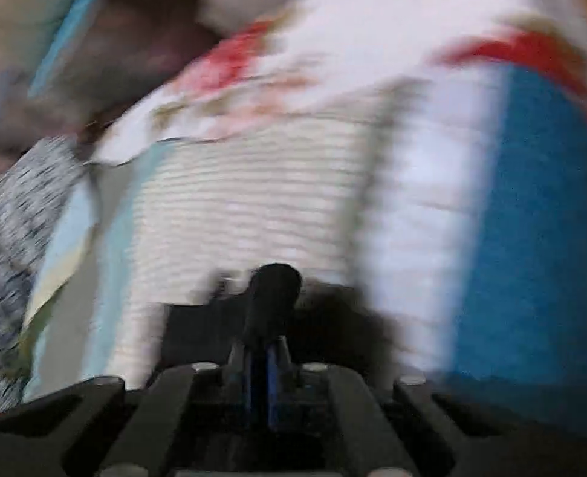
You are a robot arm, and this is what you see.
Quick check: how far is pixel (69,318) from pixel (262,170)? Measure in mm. 389 mm.
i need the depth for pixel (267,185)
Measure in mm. 242 mm.
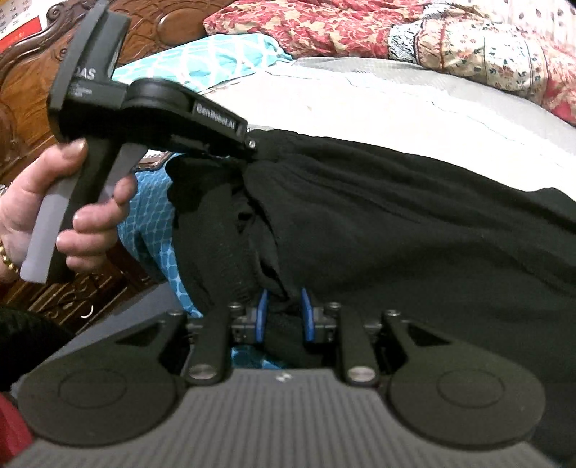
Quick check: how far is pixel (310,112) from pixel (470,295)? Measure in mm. 319 mm.
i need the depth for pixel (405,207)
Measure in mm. 188 mm.
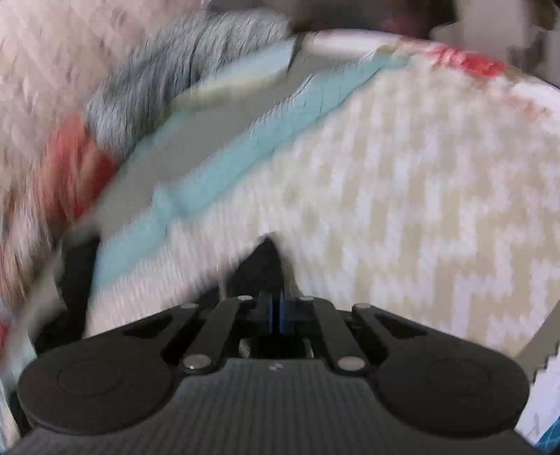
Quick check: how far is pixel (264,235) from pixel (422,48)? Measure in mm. 332 mm.
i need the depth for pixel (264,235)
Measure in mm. 198 mm.
